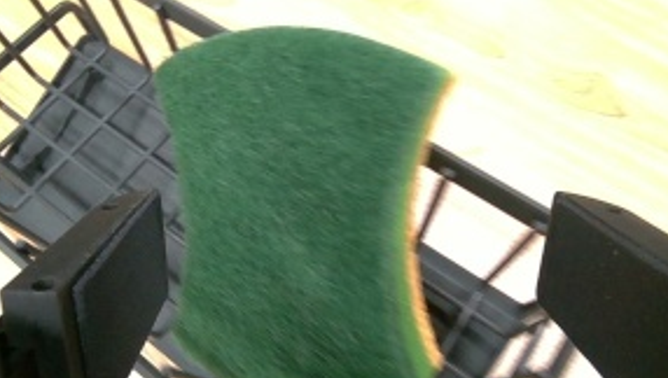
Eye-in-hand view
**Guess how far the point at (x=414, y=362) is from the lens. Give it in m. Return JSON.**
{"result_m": 0.124}

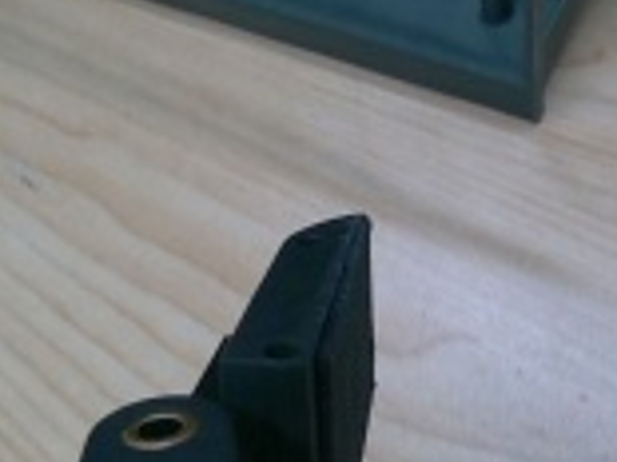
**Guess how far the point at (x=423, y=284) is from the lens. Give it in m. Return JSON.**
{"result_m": 0.206}

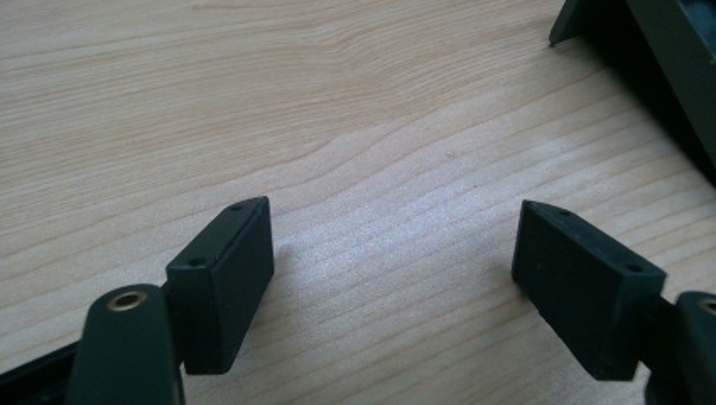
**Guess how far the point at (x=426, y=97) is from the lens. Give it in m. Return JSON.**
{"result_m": 0.142}

